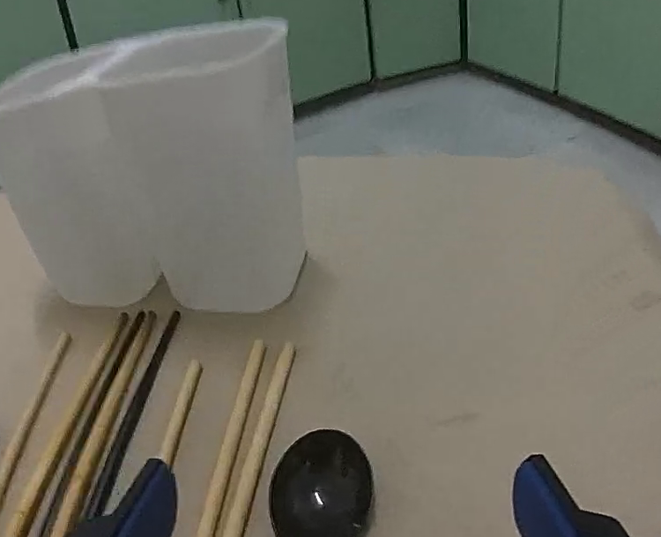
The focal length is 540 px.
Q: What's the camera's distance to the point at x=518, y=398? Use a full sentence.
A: The estimated depth of the point at x=518, y=398 from the camera is 7.7 inches.
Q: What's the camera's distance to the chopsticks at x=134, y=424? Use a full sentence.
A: The estimated depth of the chopsticks at x=134, y=424 from the camera is 8.1 inches.
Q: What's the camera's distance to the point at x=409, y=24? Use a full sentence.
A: The estimated depth of the point at x=409, y=24 from the camera is 70.7 inches.
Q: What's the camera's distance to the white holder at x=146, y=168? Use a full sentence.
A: The estimated depth of the white holder at x=146, y=168 from the camera is 8.0 inches.
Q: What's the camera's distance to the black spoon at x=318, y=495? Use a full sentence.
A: The estimated depth of the black spoon at x=318, y=495 from the camera is 6.4 inches.
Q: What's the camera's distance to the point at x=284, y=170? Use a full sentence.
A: The estimated depth of the point at x=284, y=170 from the camera is 9.1 inches.
